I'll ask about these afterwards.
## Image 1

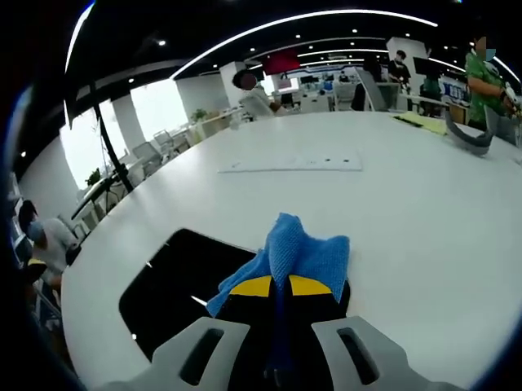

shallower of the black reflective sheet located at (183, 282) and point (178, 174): The black reflective sheet located at (183, 282)
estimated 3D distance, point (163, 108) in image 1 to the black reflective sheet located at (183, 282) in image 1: 529 cm
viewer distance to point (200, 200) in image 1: 29 cm
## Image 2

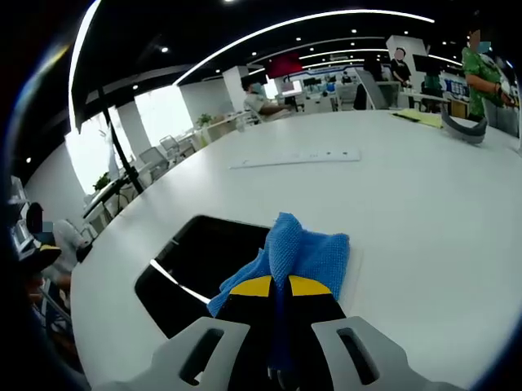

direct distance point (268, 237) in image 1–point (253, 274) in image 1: 3 cm
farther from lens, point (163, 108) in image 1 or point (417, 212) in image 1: Point (163, 108) in image 1
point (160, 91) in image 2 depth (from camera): 348 cm
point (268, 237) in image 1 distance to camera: 13 cm
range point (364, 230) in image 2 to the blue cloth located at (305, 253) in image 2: 8 cm
